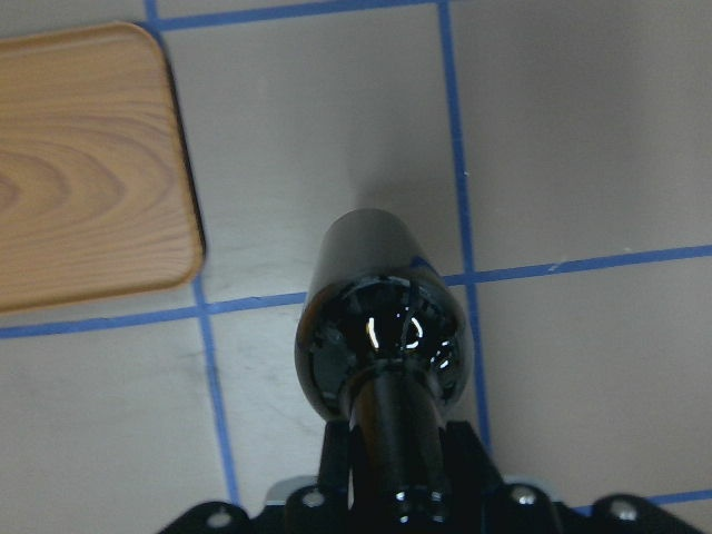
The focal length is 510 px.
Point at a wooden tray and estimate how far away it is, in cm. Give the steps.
Position in the image: (100, 214)
Endpoints: (64, 32), (104, 296)
Size in pixels = sqrt((104 - 64)^2 + (296 - 32)^2) = 267 px
Real size ≈ 22.2 cm
Depth = focal length * real size / size in pixels = 510 * 22.2 / 267 = 42.4 cm
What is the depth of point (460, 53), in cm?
43.6
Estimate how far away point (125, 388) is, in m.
0.469
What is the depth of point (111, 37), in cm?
42.5
